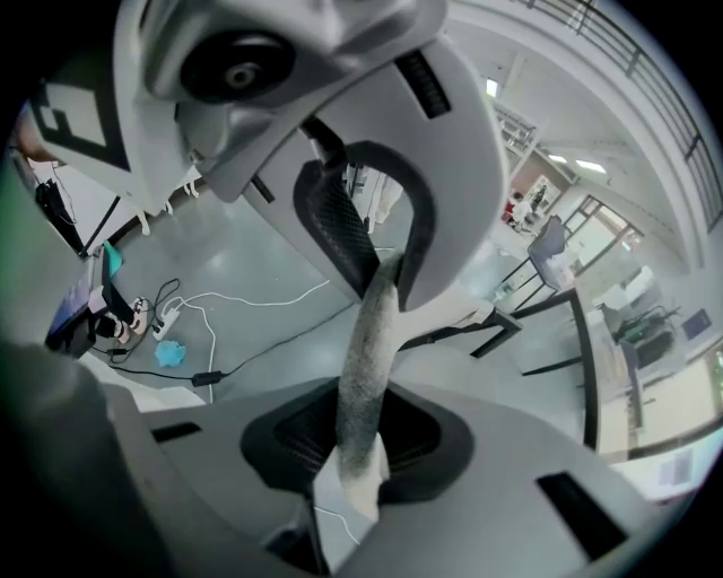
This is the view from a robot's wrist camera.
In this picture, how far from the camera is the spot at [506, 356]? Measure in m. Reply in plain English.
1.067 m or so.

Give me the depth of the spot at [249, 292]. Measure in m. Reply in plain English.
Its depth is about 0.881 m.

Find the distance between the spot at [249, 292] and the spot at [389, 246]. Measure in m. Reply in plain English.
1.067 m or so.

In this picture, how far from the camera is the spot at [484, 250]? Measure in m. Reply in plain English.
1.786 m, roughly.

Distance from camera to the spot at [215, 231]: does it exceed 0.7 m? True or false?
True

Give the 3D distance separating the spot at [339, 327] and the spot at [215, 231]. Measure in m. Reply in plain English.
I get 1.267 m.

